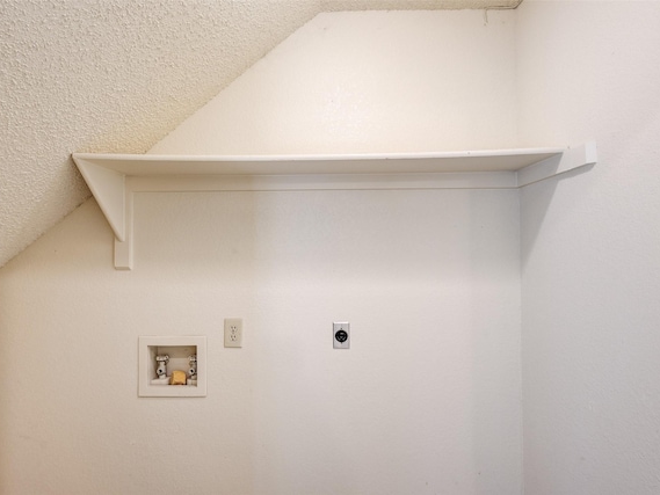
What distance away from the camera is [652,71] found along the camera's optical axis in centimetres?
81

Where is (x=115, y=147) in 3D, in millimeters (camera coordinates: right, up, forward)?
(-671, 312, 1163)

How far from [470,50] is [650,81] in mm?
646

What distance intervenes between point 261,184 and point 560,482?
1.27 m

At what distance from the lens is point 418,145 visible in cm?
133

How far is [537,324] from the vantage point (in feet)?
4.02

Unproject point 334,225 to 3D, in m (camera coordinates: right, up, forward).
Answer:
(0.01, 0.08, 1.32)

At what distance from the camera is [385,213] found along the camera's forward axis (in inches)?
52.0

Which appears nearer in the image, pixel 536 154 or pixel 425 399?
pixel 536 154

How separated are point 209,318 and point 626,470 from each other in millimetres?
1187

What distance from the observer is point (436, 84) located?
1.34 m

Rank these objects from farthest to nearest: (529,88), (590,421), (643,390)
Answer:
(529,88)
(590,421)
(643,390)

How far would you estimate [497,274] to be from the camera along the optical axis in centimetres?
133

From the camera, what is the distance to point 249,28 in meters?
1.16

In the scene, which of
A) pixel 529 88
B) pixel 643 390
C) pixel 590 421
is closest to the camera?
pixel 643 390

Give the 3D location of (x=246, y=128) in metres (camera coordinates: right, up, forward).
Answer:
(-0.29, 0.42, 1.32)

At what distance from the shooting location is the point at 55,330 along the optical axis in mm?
1274

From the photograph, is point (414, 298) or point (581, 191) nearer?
point (581, 191)

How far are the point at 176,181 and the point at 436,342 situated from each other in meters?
1.05

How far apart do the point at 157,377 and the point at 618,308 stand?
54.0 inches

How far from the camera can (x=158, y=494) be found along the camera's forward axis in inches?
50.4

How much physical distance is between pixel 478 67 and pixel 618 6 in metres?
0.48

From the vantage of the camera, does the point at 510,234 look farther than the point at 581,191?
Yes
